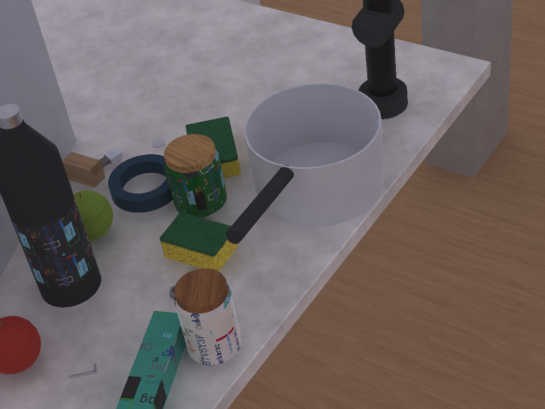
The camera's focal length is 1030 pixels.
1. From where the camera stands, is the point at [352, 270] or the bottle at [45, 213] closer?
bottle at [45, 213]
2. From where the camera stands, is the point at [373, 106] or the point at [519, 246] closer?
point at [373, 106]
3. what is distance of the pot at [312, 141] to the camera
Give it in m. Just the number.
1.63
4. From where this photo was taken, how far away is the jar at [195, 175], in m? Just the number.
1.48
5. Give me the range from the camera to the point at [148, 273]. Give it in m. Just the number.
1.47
